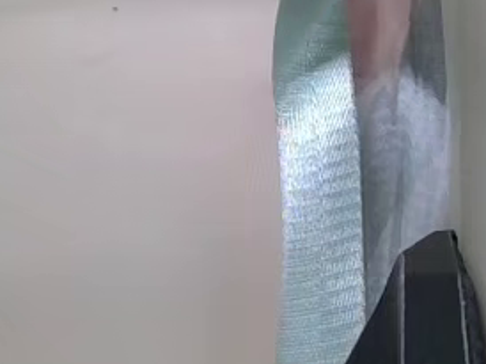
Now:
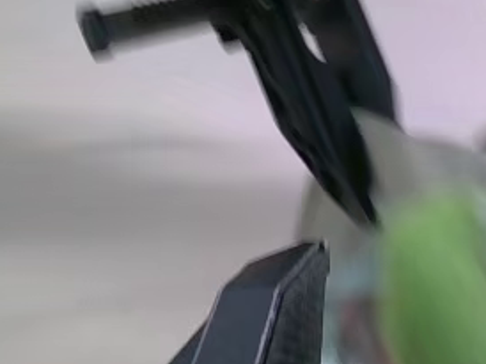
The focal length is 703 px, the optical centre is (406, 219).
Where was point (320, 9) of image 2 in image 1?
out of view
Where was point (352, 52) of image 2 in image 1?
out of view
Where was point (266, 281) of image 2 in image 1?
on the gripper
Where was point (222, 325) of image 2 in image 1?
on the gripper
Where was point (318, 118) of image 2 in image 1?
out of view
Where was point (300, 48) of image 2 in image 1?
out of view
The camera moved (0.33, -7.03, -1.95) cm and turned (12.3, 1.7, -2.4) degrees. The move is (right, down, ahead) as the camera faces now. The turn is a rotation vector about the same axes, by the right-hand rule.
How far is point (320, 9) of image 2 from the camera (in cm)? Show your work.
Match in image 1: out of view, so can't triangulate
Estimated depth ≈ 20.7 cm
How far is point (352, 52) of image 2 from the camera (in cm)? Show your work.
Match in image 1: out of view, so can't triangulate
Estimated depth ≈ 20.8 cm
